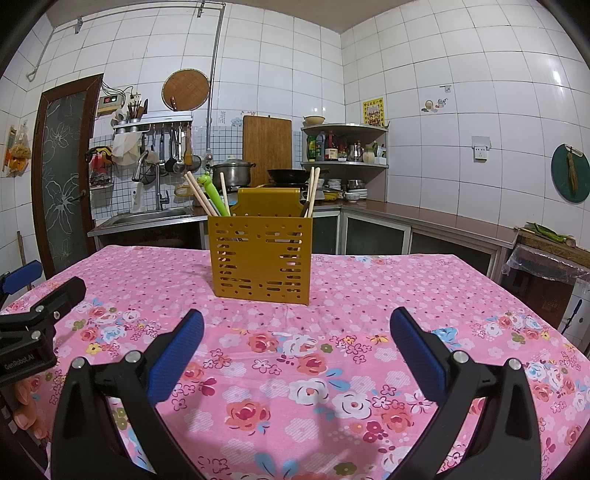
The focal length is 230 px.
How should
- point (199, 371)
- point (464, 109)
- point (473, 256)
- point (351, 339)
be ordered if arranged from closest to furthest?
point (199, 371), point (351, 339), point (473, 256), point (464, 109)

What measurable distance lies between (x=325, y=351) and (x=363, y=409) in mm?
87

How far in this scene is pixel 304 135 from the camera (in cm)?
187.1

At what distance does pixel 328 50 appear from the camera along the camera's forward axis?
1.741 metres

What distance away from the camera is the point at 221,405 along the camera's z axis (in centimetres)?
15.5

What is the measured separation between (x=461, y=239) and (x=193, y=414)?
108.2 centimetres

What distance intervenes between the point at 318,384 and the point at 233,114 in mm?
1817

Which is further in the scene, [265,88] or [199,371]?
[265,88]

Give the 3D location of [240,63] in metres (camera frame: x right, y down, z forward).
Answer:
(-0.454, -1.471, 1.398)

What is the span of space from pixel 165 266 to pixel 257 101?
5.415 feet

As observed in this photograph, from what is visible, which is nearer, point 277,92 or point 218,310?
point 218,310

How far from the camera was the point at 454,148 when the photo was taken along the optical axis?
47.18 inches

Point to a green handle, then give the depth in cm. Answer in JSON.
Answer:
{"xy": [212, 194], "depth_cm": 32.2}

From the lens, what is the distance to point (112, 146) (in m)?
1.051

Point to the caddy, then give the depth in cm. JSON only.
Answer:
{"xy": [260, 259], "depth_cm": 32.3}

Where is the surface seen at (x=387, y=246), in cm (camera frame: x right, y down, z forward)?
(52.6, 2.4, 122.4)

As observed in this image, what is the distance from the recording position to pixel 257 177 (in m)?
1.723

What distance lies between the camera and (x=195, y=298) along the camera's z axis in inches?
12.91

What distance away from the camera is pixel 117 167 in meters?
1.172
